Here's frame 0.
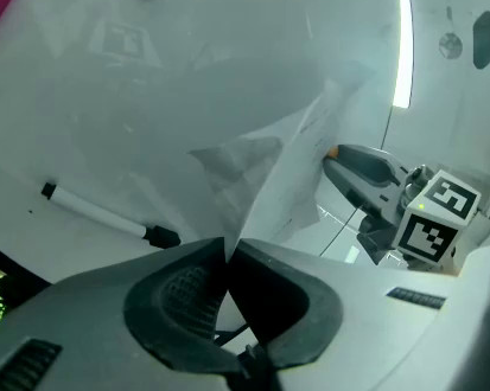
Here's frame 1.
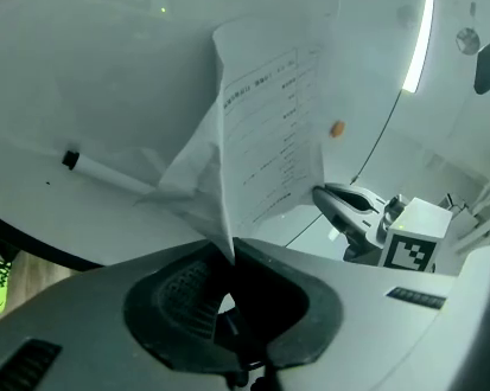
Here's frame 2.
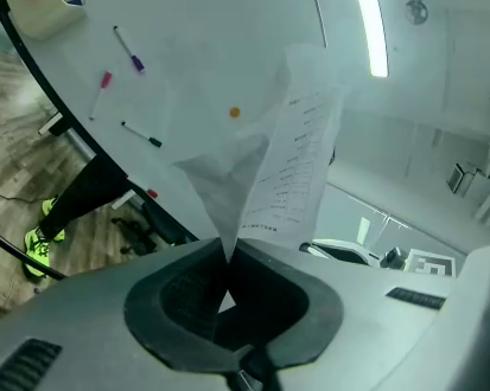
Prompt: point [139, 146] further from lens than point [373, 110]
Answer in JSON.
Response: {"answer": false}

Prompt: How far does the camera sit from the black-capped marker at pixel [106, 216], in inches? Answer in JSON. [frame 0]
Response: {"answer_in": 4.2}

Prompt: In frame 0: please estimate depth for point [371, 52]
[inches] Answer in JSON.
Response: {"answer_in": 8.8}

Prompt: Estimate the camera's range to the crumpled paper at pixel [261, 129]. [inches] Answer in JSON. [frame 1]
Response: {"answer_in": 5.9}

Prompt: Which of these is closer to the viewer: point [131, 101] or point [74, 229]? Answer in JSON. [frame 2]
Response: {"answer": "point [131, 101]"}

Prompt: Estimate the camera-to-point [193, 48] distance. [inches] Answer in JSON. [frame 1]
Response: {"answer_in": 2.7}

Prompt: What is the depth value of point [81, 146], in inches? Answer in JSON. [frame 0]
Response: {"answer_in": 2.9}

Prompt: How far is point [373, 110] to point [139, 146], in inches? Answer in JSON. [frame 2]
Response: {"answer_in": 97.1}

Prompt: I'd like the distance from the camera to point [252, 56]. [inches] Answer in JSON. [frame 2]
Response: {"answer_in": 17.2}

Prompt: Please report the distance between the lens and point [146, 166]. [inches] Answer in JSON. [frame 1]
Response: {"answer_in": 4.2}

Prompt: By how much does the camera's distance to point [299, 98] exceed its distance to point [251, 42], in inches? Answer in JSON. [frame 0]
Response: {"answer_in": 2.4}

